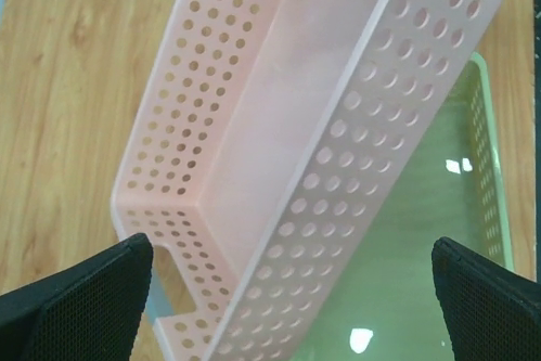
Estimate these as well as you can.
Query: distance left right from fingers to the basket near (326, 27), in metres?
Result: 0.021m right
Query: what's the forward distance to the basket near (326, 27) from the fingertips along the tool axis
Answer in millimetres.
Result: 218mm
